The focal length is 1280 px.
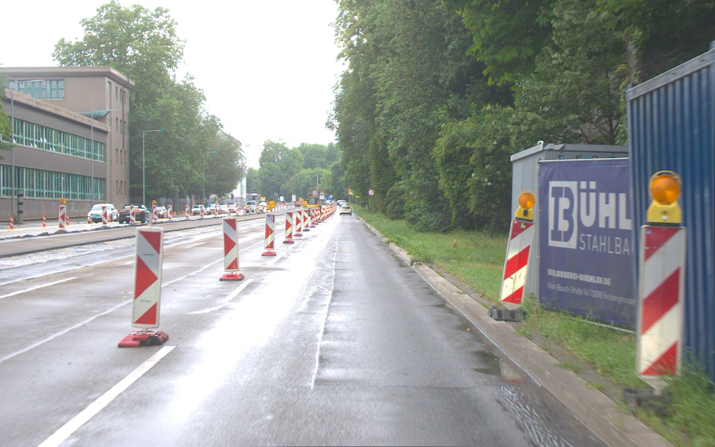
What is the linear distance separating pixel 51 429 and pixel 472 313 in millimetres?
9845

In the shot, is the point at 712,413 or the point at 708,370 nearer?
the point at 712,413

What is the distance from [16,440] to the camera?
320 inches

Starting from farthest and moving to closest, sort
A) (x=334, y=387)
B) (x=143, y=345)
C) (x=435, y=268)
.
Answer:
(x=435, y=268), (x=143, y=345), (x=334, y=387)

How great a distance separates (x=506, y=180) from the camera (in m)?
43.6

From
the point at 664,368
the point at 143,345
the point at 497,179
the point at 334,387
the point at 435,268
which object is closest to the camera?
the point at 664,368

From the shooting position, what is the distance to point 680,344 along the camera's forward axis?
856 cm

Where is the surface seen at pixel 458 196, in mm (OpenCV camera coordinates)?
(4157, -890, 51345)

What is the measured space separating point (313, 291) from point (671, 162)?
1189 centimetres

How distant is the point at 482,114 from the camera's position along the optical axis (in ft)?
151

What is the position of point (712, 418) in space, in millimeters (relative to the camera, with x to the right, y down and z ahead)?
(2127, 1177, 7583)

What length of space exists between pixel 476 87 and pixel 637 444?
152 ft

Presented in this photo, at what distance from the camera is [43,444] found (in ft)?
26.6

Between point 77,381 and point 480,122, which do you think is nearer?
point 77,381

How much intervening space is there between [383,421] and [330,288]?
13352 mm

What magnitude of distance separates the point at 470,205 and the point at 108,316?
29288mm

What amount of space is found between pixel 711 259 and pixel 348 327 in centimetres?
760

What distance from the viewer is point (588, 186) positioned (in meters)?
14.4

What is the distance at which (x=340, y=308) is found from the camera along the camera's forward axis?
60.0ft

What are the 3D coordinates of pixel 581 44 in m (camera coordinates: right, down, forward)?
(4.16, -3.19, 23.46)

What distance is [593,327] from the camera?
13.0m

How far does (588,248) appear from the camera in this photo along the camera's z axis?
14325 millimetres

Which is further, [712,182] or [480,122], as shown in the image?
[480,122]
